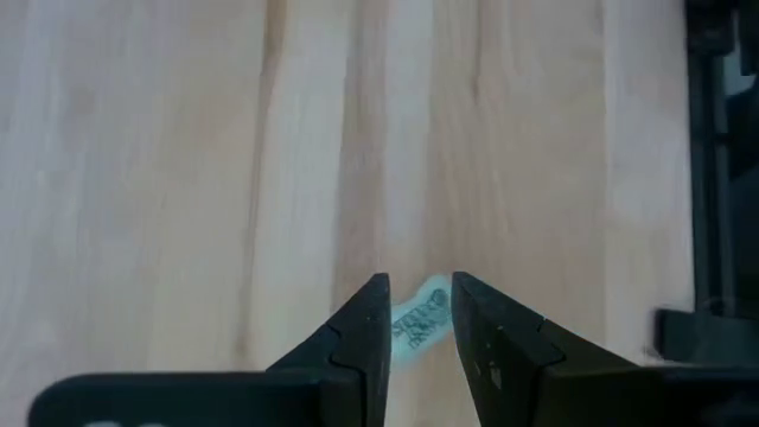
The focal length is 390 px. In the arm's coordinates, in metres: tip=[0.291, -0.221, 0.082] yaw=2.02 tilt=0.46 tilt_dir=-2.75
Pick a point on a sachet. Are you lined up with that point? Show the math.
Sachet: pixel (423, 313)
Where the gripper would land: (398, 275)
Error right in the image ≈ 0.011 m
Error up in the image ≈ -0.019 m
Image right, in the arm's axes = (cos(yaw), sin(yaw)) = (cos(2.02), sin(2.02)) = (-0.434, 0.901)
Image up, in the arm's axes = (-sin(yaw), cos(yaw)) = (-0.901, -0.434)
Move = error right × image right + error up × image up = 0.011 × (-0.434, 0.901) + (-0.019) × (-0.901, -0.434) = (0.012, 0.018) m
Target = tip + move = (0.291, -0.221) + (0.012, 0.018) = (0.303, -0.203) m
Distance to move = √(0.012² + 0.018²) = 0.022 m
Lined up (within 0.02 m)? 0.022 ≥ 0.02, so no
